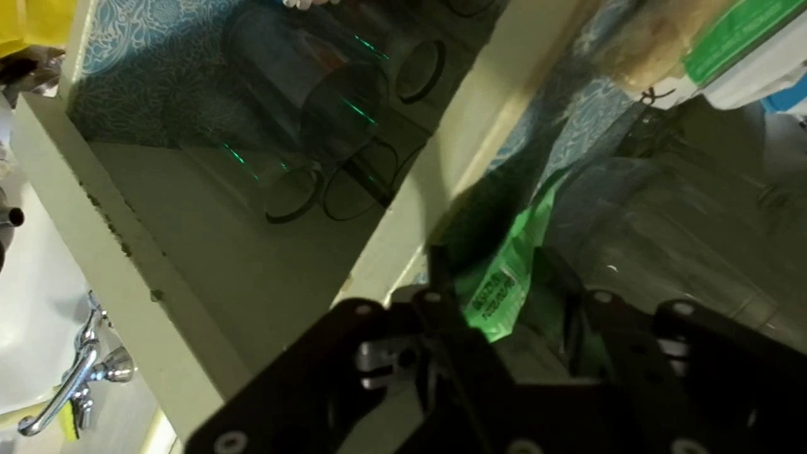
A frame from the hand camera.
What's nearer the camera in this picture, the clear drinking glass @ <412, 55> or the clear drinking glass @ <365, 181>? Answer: The clear drinking glass @ <412, 55>
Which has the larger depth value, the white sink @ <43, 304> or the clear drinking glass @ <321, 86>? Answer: The white sink
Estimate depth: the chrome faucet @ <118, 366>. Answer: 91.6 cm
